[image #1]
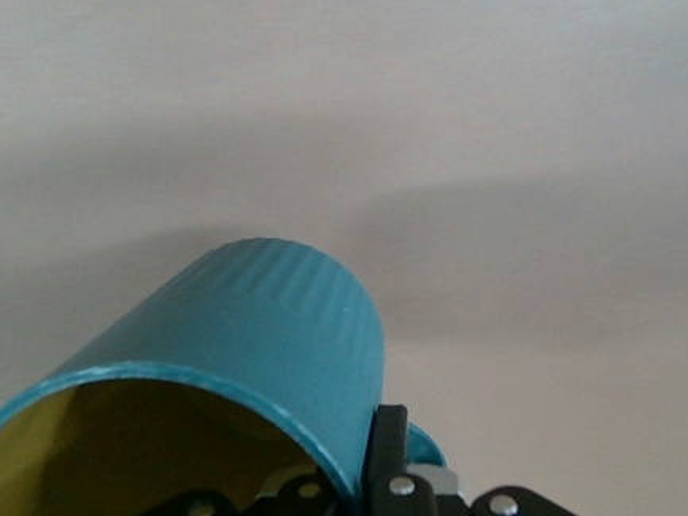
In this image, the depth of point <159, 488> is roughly 0.19 meters.
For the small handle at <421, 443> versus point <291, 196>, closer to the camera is the small handle at <421, 443>.
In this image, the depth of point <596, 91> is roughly 0.27 meters.
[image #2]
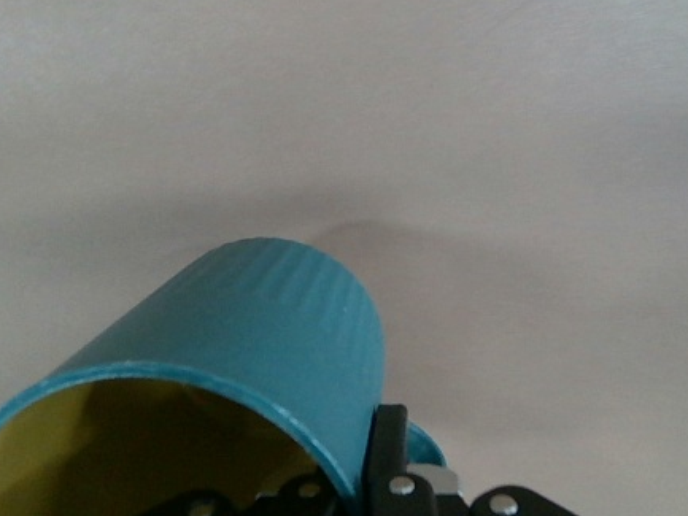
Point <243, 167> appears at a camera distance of 0.26 meters.
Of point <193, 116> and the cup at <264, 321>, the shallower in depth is the cup at <264, 321>.
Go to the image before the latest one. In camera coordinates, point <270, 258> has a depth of 0.18 meters.
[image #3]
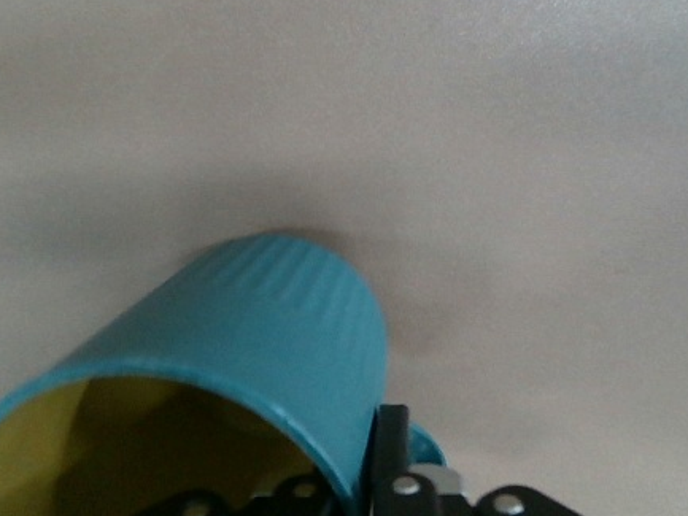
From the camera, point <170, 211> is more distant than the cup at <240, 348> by 0.09 meters.
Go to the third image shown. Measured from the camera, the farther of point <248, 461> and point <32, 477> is point <248, 461>.
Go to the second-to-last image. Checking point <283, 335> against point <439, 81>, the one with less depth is point <283, 335>.
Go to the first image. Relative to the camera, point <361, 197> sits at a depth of 0.29 meters.
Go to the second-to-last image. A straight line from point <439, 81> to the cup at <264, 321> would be 0.14 meters long.
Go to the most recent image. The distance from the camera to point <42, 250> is 0.22 meters.
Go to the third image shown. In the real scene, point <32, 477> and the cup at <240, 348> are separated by 0.07 meters, point to point.
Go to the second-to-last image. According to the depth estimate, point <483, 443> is 0.28 meters from the camera.
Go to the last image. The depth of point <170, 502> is 0.12 meters.
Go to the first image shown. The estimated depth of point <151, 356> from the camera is 0.12 meters.
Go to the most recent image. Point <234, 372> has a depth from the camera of 0.12 meters.
